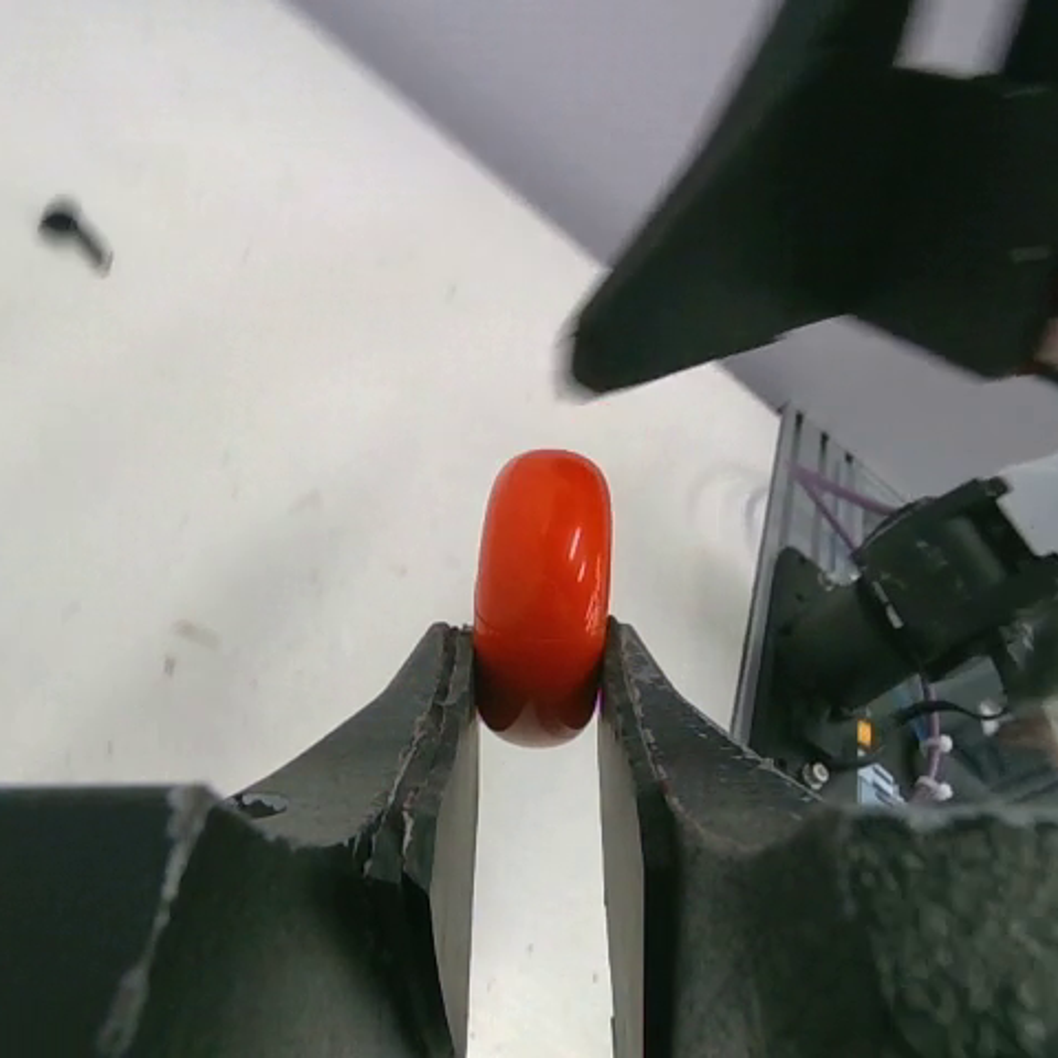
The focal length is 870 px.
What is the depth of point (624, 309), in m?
0.143
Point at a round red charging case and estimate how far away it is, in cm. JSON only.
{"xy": [543, 591], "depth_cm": 12.5}
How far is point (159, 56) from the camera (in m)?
0.508
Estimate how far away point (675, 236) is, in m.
0.141
